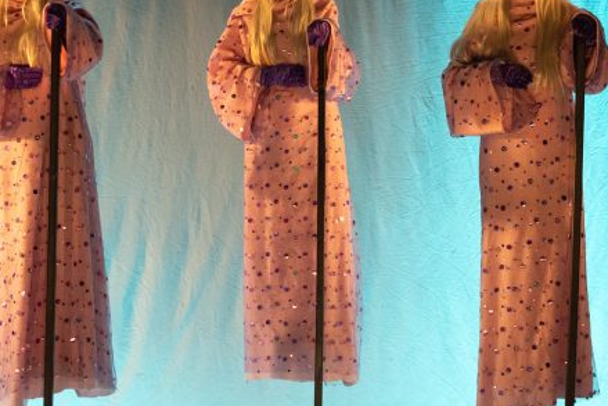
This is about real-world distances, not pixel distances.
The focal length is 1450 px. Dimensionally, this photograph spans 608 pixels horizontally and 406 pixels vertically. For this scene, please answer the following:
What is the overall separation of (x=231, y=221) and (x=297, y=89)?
96 cm

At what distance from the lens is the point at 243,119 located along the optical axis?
534 centimetres

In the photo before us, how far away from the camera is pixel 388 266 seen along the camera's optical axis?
20.2ft

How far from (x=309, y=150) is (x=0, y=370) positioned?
1.36 m

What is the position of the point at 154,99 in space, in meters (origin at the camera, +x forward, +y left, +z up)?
(6.23, 0.64, 0.45)

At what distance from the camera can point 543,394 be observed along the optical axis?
506 cm

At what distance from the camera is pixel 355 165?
20.3 feet

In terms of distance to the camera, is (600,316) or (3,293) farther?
(600,316)

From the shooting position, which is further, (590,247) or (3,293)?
(590,247)

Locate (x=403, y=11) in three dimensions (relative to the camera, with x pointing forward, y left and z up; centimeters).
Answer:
(625, -43, 83)

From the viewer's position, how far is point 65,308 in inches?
201

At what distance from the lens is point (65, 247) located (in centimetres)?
513

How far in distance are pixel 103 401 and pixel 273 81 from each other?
1.68 meters

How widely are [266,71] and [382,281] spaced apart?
1.26 m

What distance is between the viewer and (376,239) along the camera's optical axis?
615 cm

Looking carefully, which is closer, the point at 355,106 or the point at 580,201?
the point at 580,201

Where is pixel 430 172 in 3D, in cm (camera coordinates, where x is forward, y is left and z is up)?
(618, -54, 13)

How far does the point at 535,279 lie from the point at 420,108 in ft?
4.42

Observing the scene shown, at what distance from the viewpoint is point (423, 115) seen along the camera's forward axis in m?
6.21

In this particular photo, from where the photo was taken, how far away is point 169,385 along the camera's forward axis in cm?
612

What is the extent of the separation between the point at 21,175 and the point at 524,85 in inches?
70.8
